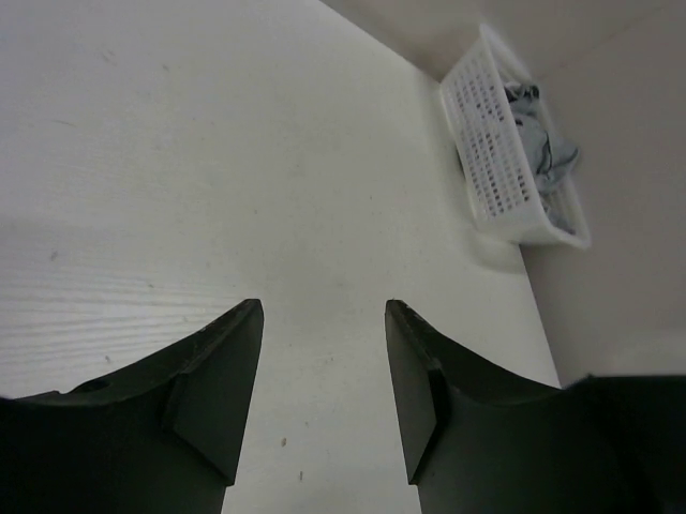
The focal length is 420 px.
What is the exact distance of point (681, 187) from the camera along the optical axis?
0.635 metres

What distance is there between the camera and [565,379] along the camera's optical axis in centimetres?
71.2

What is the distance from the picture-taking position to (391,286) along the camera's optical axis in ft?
1.444

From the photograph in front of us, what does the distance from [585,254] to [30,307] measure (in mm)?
785

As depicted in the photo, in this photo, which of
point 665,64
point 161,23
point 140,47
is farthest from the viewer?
point 665,64

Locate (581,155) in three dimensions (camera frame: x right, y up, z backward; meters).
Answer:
(0.443, 0.193, -0.744)

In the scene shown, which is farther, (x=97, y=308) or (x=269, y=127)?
(x=269, y=127)

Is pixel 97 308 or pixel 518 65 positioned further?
pixel 518 65

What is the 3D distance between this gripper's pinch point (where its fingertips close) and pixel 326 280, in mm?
225

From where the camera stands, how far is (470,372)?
82 millimetres

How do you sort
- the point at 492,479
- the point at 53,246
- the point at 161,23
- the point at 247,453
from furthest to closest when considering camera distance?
the point at 161,23 > the point at 247,453 > the point at 53,246 > the point at 492,479

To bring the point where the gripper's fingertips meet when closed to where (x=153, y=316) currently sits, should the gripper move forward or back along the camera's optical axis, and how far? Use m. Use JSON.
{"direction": "forward", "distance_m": 0.108}

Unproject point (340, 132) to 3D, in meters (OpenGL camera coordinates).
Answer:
(0.006, 0.145, -0.463)

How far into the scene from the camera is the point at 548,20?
659 mm

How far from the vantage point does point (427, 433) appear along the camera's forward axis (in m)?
0.087

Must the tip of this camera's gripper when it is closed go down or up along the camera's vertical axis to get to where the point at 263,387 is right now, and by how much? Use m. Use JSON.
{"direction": "down", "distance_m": 0.072}

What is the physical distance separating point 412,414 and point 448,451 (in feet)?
0.108

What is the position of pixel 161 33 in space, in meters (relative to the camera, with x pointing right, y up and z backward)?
(-0.139, 0.183, -0.330)

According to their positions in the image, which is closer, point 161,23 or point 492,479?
point 492,479

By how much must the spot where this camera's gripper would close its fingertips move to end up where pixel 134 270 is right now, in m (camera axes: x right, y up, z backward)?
(-0.120, 0.012, -0.109)

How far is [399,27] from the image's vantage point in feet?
2.041

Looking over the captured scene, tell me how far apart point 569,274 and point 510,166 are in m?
0.277

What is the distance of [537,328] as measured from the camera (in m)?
0.691

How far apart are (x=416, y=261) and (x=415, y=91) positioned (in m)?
0.302

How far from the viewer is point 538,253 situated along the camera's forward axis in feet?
2.556

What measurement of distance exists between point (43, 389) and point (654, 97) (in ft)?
2.853

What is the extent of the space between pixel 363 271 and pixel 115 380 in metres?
0.343
